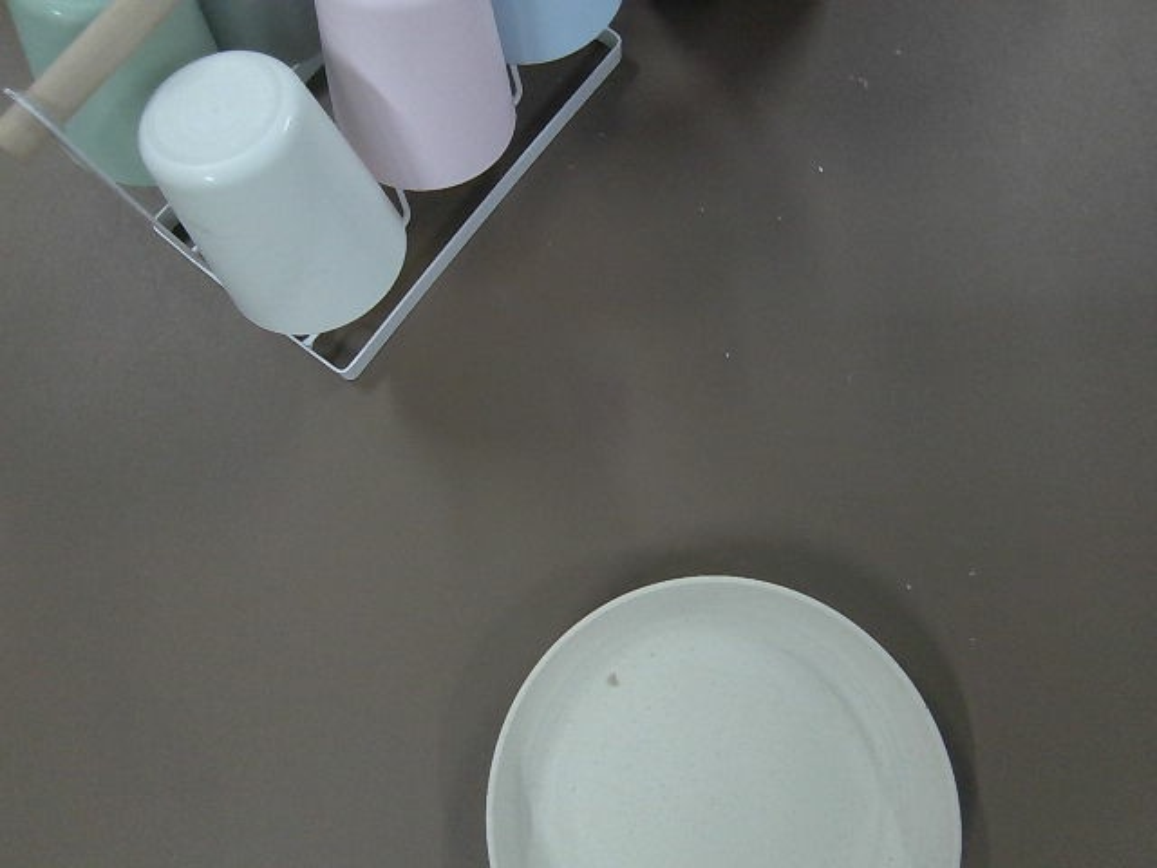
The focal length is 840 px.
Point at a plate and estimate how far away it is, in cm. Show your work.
Location: (725, 733)
Opposite edges: (505, 721), (933, 721)
Size in pixels = 933 − 505 = 428 px
True size ≈ 18.6 cm
Depth = focal length × true size / size in pixels = 840 × 18.6 / 428 = 36.5 cm
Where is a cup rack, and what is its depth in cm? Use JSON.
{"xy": [351, 367], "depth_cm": 41.3}
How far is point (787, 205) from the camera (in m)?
0.433
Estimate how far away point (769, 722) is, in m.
0.382
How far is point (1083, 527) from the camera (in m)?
0.396
